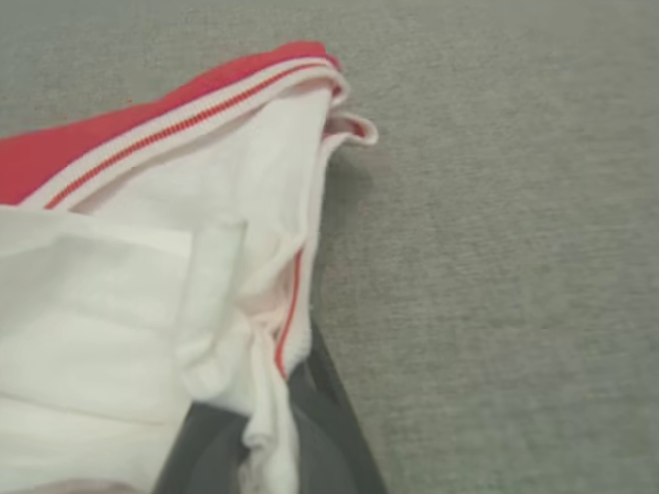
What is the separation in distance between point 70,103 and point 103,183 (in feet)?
0.22

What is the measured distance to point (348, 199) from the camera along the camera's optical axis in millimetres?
135

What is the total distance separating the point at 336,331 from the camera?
0.11m

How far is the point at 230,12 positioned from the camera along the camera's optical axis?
0.21 meters

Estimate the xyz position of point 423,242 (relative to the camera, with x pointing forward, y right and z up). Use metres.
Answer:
(0.126, 0.023, 0.001)

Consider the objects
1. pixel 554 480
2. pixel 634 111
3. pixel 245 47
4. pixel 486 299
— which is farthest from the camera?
pixel 245 47

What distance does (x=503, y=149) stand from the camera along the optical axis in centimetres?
14.8

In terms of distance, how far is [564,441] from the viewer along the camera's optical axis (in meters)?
0.10

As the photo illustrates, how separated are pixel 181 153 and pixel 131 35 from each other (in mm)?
107

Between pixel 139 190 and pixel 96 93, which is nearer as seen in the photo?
pixel 139 190

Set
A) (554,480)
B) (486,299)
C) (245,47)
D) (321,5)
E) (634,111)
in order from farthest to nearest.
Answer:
1. (321,5)
2. (245,47)
3. (634,111)
4. (486,299)
5. (554,480)

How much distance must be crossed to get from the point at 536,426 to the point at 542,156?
7.9 cm

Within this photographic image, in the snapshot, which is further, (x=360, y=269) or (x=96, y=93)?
(x=96, y=93)

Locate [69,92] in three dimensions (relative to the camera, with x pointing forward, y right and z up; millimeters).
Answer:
(173, -94, 57)

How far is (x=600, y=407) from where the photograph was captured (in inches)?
3.97

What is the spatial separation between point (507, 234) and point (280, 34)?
0.12 m

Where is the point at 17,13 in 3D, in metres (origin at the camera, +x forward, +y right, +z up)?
(0.226, -0.149, 0.113)

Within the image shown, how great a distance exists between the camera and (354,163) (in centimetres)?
14.4

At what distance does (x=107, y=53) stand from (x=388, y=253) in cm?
14.6

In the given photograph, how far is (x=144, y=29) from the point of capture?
0.20 metres

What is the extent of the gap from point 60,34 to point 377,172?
0.528 feet

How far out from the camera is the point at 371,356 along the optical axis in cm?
10.6

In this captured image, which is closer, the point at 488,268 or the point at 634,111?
the point at 488,268
